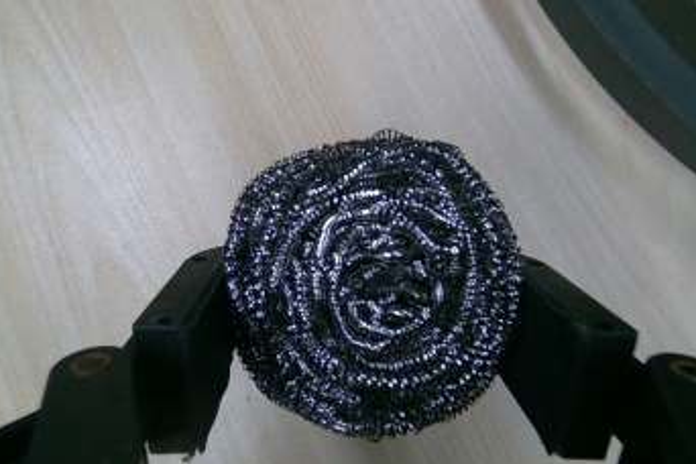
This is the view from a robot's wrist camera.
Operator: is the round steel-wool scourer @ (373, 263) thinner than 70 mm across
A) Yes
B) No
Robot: A
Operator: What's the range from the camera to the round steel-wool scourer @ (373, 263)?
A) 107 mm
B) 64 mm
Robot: B
